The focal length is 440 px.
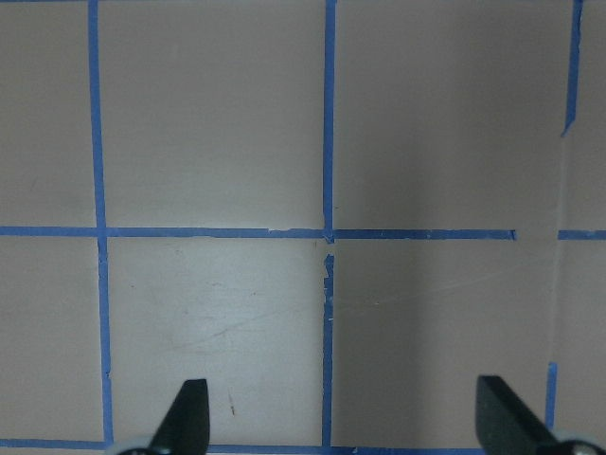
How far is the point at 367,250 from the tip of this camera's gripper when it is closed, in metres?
0.303

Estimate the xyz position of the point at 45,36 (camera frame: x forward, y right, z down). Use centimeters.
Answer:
(44.0, -26.1, -19.4)

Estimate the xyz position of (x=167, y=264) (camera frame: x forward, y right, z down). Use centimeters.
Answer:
(46.2, -14.5, 3.7)

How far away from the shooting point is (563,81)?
435mm

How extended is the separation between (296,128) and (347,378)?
0.882 feet

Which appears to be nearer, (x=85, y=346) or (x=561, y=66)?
(x=561, y=66)

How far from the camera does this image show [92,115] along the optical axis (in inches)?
17.61

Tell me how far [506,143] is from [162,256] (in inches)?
14.60

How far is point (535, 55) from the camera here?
0.434m

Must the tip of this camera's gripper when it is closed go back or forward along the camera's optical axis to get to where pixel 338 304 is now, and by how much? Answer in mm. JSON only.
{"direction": "forward", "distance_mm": 302}

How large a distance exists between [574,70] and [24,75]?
553 mm

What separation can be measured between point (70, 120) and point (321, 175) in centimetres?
26.2

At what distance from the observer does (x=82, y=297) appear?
467mm

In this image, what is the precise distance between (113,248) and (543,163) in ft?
1.482

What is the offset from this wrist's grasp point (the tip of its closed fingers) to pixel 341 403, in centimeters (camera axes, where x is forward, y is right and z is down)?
(31.3, 2.6, 13.0)

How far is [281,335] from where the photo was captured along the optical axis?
1.532 ft

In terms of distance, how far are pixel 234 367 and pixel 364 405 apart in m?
0.146

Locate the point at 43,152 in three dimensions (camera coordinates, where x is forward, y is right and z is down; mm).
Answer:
(452, -270, -80)

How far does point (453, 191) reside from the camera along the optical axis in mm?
448

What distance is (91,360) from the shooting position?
18.65 inches

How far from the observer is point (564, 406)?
46.9 centimetres

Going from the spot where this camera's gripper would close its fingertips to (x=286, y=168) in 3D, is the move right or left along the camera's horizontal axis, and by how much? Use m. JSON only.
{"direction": "left", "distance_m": 0.032}

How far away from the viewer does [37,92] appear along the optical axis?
44.6 centimetres
